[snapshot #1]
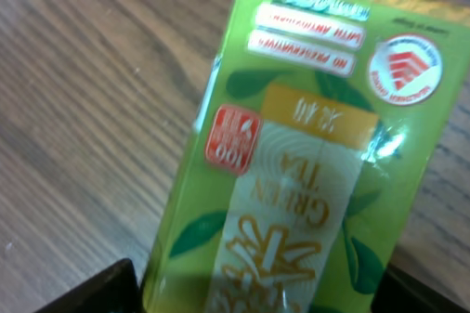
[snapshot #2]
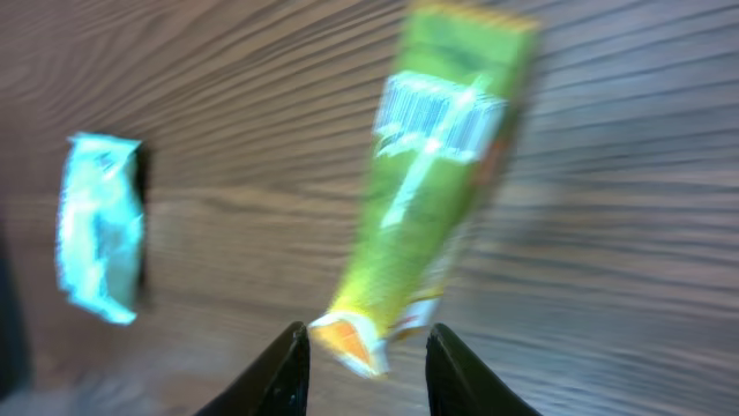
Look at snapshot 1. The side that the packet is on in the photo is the right.
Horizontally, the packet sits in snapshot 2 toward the left.
